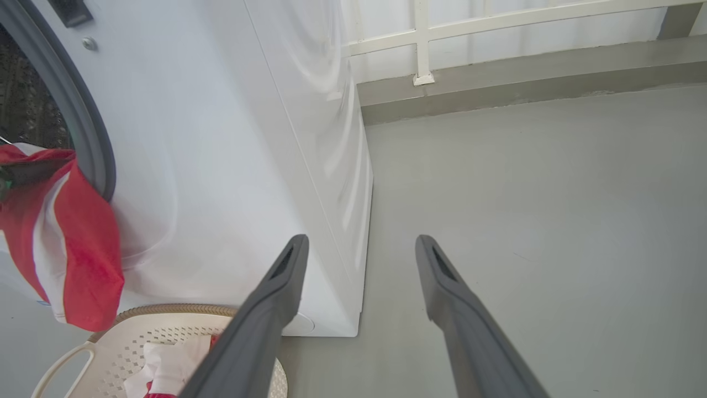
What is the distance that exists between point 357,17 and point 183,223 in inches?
36.14

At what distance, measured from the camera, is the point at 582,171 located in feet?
1.942

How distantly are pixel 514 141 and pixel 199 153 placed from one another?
766 millimetres

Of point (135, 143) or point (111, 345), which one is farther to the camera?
point (111, 345)

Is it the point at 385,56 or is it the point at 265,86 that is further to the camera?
the point at 385,56

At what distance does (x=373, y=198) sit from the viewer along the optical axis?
680 mm

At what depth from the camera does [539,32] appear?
0.943m

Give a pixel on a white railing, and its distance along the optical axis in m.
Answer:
(422, 37), 0.869 m

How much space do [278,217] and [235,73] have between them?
0.121m

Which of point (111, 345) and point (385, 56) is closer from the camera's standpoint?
point (111, 345)

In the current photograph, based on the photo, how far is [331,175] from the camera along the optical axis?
34.1 cm

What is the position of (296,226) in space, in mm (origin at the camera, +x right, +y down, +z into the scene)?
(-51, 27, 247)

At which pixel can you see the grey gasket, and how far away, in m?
(83, 111), 0.205 m

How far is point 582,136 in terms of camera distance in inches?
26.60

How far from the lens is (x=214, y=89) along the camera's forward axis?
0.167m

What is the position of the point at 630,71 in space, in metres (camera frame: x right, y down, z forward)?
(0.827, -0.375, 0.767)

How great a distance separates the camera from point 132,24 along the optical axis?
5.72 inches

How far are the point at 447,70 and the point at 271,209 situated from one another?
1.037m

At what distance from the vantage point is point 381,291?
48.3 centimetres
